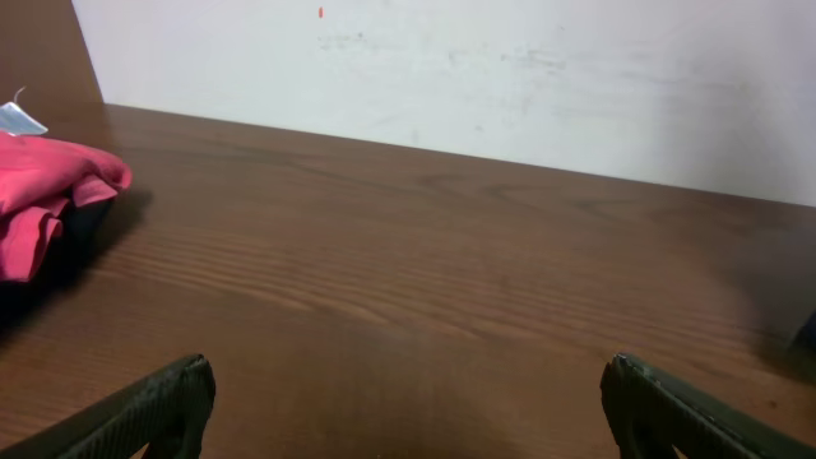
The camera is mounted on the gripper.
Please say distance from gripper finger tip until the small tag at pixel (18, 123). Round it.
Answer: Approx. 43 centimetres
